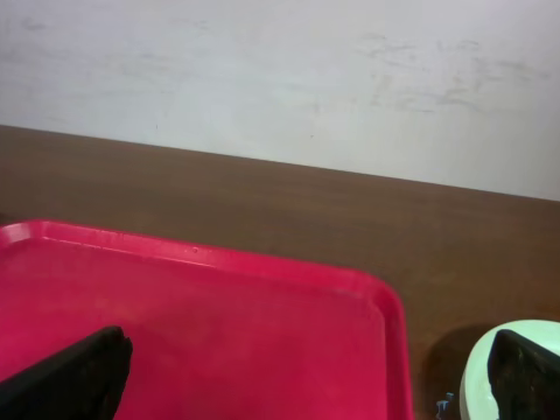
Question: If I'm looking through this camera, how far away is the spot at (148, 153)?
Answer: 64 centimeters

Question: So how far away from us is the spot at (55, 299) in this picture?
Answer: 34 centimeters

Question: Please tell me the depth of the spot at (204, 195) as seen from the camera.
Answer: 52 centimeters

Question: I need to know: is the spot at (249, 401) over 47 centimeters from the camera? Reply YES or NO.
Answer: NO

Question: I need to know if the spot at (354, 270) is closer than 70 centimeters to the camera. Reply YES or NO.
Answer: YES

